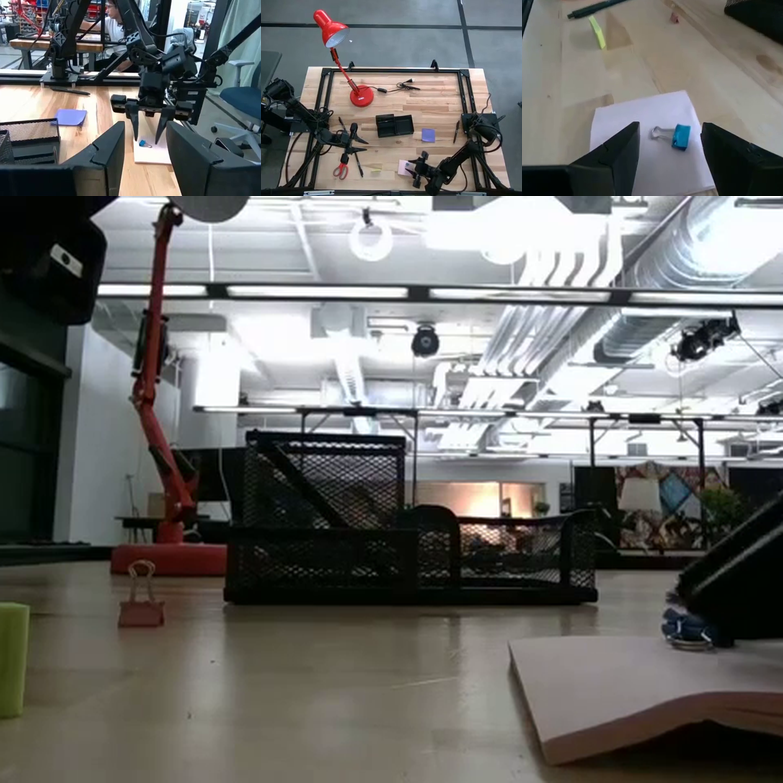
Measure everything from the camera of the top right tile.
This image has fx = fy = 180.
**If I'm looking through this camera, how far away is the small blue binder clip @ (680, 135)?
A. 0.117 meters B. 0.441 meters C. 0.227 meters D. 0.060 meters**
A.

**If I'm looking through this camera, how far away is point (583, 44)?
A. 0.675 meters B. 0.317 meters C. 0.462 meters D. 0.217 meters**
D.

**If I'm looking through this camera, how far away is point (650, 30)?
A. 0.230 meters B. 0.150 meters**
A.

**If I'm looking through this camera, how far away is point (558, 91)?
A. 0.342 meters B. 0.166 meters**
B.

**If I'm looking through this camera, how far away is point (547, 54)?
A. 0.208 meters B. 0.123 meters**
A.

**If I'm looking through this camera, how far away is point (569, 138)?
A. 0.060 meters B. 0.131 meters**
B.

